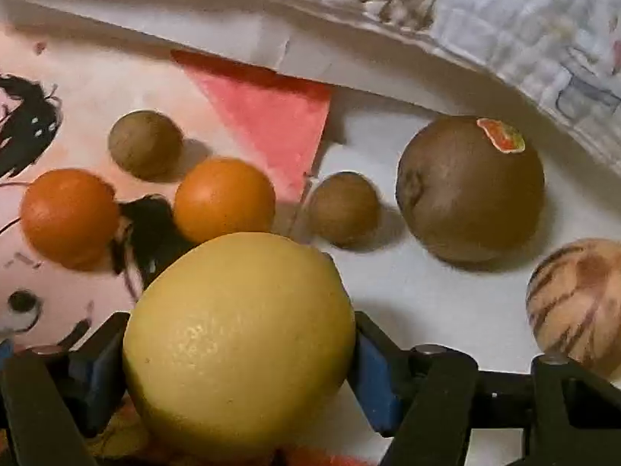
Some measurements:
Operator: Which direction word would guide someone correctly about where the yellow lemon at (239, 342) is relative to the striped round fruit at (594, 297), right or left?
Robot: Left.
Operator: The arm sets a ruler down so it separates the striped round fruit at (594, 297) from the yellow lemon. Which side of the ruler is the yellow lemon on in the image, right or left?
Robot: Left.
